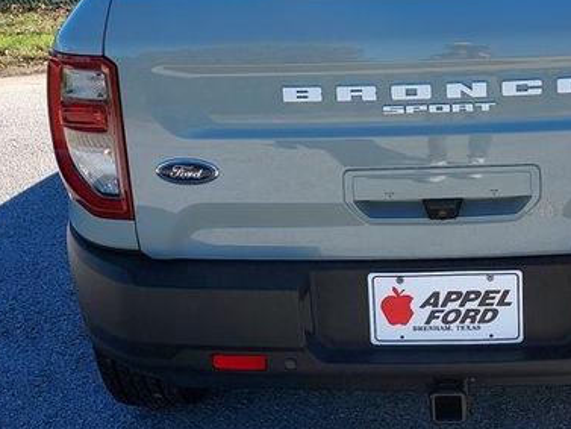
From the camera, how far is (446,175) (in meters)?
2.34

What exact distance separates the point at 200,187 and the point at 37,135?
4.86 meters

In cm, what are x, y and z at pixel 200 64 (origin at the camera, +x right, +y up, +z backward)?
(-20, 35, -239)

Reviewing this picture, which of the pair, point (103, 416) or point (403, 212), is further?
point (103, 416)

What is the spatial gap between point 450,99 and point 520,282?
48 centimetres

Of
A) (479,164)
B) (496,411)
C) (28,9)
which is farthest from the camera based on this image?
(28,9)

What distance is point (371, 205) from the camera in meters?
2.42

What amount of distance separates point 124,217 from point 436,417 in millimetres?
934

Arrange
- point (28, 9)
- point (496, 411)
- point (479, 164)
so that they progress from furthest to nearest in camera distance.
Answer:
point (28, 9), point (496, 411), point (479, 164)

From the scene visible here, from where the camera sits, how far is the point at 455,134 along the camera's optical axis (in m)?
2.31

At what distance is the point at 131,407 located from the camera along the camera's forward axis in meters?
3.44

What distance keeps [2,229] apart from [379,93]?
3387 mm

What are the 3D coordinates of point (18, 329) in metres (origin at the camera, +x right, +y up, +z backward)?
(-1.02, -0.44, -4.12)

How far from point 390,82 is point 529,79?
0.32m

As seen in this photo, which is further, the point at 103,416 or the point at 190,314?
the point at 103,416

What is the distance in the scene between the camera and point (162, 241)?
2.58 metres

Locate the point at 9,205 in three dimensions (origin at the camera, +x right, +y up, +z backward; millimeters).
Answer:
(-1458, 62, -5634)

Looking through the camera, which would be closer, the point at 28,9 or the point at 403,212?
the point at 403,212

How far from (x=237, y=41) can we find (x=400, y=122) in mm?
426

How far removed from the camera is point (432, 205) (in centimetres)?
238

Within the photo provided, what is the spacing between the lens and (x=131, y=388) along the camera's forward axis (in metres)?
3.22

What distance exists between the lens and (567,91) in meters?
2.24

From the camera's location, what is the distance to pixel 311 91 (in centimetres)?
235
